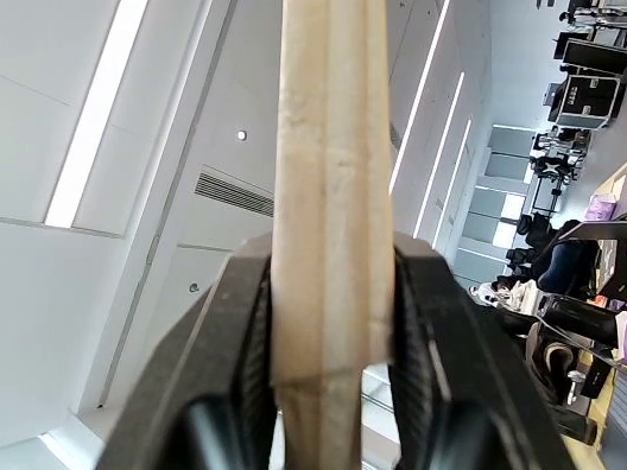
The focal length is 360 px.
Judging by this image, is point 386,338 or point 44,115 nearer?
point 386,338

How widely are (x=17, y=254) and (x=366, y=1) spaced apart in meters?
1.823

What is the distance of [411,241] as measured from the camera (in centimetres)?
8.0

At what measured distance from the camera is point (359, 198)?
2.74 inches

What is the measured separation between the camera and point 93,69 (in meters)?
1.571

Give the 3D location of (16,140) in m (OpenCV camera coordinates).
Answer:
(-1.101, -0.351, 1.406)

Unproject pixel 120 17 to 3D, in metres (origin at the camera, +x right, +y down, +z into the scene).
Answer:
(-0.829, -0.941, 1.601)

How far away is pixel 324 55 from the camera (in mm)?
74

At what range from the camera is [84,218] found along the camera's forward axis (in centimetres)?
168.0

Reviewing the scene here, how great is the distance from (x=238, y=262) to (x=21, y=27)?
5.898 ft

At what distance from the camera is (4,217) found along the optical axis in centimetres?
143.3

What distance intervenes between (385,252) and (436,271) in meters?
0.010

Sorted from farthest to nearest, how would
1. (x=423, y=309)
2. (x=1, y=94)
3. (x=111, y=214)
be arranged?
(x=111, y=214), (x=1, y=94), (x=423, y=309)

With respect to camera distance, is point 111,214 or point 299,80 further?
point 111,214

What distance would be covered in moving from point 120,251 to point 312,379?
6.506ft

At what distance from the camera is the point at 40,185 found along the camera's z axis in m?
1.510

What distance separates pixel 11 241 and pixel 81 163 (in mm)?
403

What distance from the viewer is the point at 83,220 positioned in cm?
167.5

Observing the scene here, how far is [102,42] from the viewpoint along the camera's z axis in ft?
5.161

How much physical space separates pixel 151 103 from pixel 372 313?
2.012 metres

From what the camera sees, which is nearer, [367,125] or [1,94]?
[367,125]

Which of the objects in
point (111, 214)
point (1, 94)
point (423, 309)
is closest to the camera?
point (423, 309)

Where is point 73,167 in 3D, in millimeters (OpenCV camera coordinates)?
(-1010, -283, 1593)
